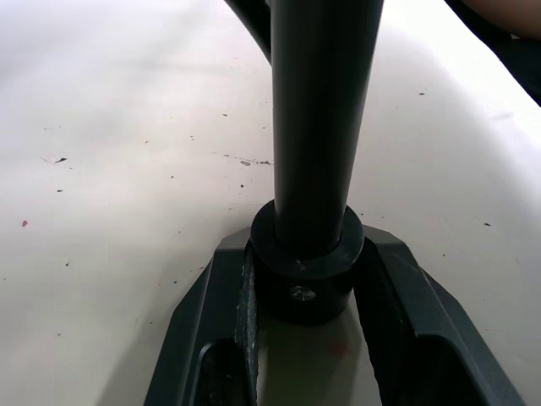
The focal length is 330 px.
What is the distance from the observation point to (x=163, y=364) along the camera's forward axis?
0.058 metres

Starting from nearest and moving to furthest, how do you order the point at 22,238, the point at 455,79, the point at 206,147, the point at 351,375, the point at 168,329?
1. the point at 168,329
2. the point at 351,375
3. the point at 22,238
4. the point at 206,147
5. the point at 455,79

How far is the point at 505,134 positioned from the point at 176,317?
0.180m

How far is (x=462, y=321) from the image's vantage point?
0.062 metres

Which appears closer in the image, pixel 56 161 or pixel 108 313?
pixel 108 313

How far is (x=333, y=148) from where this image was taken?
60 millimetres

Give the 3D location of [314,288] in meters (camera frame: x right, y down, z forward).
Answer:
(0.009, 0.019, 0.074)

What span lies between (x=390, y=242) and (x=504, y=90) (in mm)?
190

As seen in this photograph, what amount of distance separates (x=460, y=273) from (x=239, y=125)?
0.107 m

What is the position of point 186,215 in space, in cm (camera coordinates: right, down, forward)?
(-2.9, 0.4, 11.7)

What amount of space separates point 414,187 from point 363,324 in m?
0.075

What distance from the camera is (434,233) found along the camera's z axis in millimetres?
118

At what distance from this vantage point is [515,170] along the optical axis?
0.145 meters

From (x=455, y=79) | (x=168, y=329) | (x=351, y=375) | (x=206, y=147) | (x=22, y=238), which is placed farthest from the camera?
(x=455, y=79)

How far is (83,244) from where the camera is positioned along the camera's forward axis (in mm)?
107

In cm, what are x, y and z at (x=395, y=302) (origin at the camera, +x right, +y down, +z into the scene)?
(2.3, 1.9, 6.3)

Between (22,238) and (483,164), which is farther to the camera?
(483,164)

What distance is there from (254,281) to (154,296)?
0.037 m

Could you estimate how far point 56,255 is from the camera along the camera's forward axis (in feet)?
0.342

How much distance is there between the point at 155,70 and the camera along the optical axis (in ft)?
0.631

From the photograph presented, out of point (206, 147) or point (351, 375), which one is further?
point (206, 147)

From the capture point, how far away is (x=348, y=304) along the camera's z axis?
0.095 metres

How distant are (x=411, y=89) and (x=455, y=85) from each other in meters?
0.032
